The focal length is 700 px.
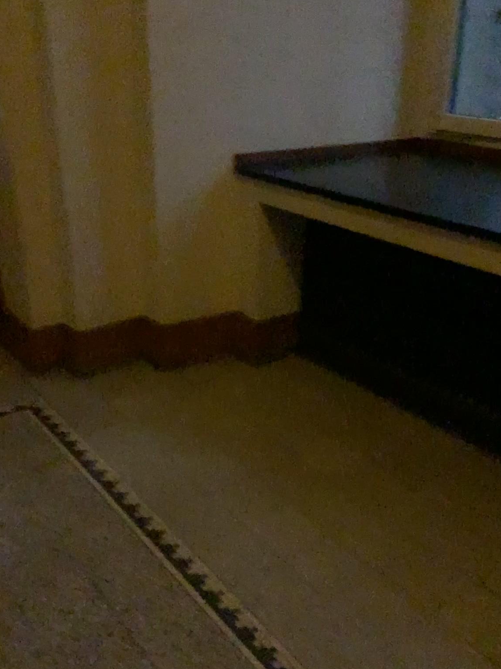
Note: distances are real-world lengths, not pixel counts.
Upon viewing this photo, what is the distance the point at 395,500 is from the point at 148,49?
6.46 feet

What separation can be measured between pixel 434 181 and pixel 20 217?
70.4 inches

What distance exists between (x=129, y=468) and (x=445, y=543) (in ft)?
3.65

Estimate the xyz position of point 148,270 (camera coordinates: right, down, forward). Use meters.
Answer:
(-0.47, -0.29, 3.22)

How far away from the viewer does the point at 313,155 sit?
3317 millimetres

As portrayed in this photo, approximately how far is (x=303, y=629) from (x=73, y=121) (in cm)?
210

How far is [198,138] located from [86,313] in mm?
919

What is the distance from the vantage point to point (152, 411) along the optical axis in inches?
114

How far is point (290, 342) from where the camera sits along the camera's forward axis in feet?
11.1

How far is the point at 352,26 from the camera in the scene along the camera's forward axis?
10.5 feet

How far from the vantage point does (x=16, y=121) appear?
9.39 ft

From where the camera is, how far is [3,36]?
2.75 metres

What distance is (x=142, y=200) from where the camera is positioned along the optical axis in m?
3.13

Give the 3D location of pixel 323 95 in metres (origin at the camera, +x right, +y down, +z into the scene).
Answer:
(0.33, -1.10, 3.25)

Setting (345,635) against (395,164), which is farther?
(395,164)

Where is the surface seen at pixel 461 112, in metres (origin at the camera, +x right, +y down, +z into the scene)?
(1.11, -1.17, 3.72)

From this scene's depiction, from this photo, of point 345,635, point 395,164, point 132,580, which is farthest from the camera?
point 395,164

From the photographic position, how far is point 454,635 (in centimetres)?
186

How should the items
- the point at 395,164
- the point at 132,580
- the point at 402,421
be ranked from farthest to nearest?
the point at 395,164 > the point at 402,421 > the point at 132,580

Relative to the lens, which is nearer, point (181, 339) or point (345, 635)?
point (345, 635)

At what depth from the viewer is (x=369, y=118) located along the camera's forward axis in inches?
135

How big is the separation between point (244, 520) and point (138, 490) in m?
0.39
